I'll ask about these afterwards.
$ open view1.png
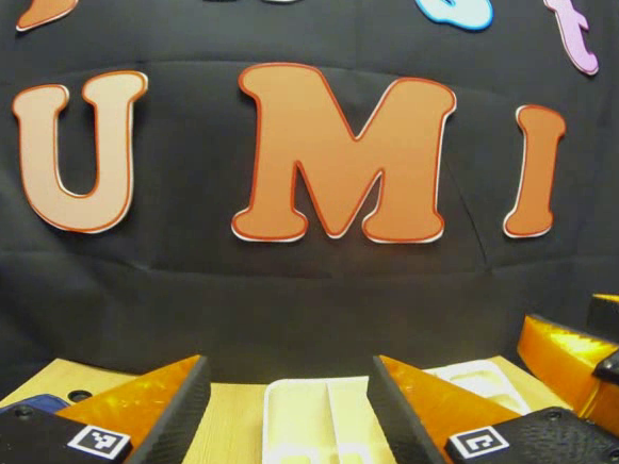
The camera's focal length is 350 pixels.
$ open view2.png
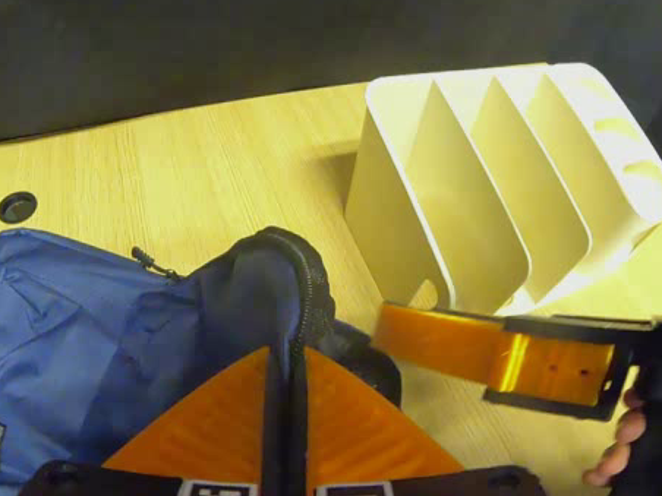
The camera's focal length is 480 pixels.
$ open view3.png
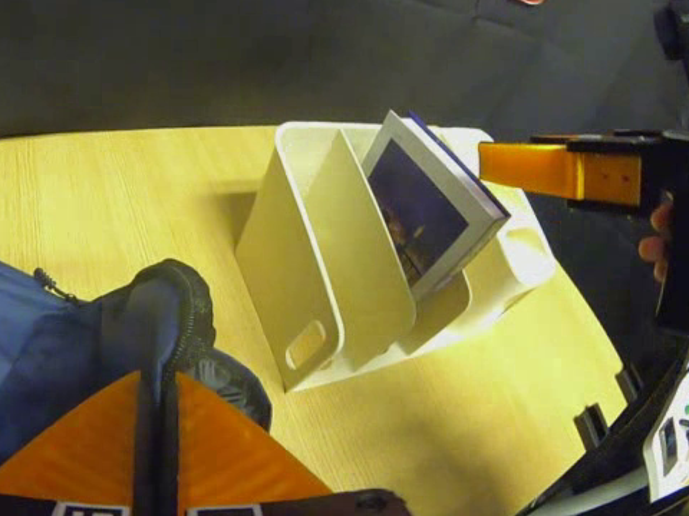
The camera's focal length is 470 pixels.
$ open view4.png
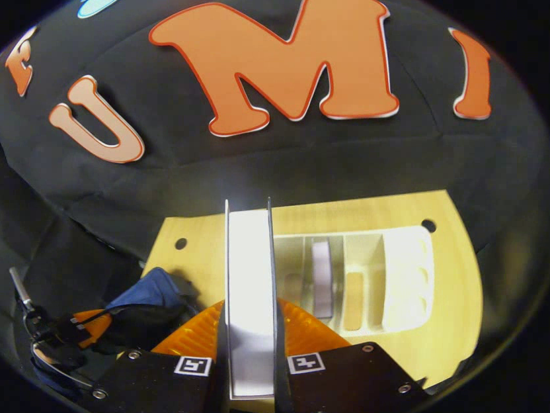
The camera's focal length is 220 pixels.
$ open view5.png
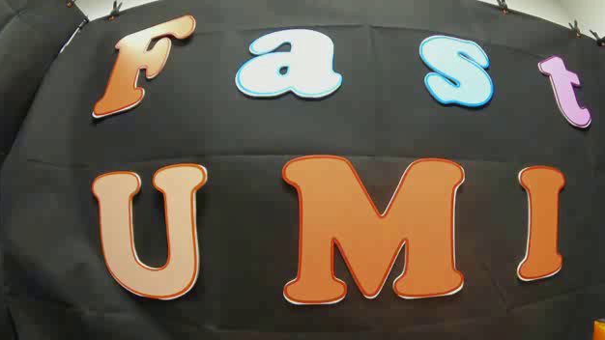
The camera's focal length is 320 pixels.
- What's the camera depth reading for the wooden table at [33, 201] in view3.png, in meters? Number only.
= 0.454
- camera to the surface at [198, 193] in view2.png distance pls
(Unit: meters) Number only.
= 0.626
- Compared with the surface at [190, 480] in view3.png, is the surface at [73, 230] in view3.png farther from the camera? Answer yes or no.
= Yes
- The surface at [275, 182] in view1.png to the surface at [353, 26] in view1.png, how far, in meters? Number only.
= 0.326
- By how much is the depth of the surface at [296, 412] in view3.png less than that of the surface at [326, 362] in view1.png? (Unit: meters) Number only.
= 0.183
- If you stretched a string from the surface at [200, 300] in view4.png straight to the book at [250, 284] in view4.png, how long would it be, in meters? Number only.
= 0.511
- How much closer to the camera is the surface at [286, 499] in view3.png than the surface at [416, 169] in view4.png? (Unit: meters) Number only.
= 0.362
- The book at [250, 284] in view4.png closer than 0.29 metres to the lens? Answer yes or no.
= Yes
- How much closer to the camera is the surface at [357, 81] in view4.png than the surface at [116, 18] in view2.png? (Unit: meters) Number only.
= 0.166
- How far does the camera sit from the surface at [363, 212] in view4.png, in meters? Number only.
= 0.612
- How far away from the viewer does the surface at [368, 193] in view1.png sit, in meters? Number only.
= 0.525
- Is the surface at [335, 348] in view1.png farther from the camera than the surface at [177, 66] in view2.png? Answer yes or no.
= Yes
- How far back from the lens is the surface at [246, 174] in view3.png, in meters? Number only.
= 0.638
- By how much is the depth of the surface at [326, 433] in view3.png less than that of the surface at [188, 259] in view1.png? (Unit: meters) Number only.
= 0.105
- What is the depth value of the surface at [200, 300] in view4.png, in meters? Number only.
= 0.538
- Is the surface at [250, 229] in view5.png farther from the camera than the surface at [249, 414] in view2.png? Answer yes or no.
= Yes
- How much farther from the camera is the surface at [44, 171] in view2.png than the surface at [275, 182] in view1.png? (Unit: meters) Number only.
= 0.090
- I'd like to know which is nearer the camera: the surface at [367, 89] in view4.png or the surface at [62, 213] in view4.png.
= surface at [367, 89] in view4.png
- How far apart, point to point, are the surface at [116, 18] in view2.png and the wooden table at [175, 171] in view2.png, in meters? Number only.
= 0.272
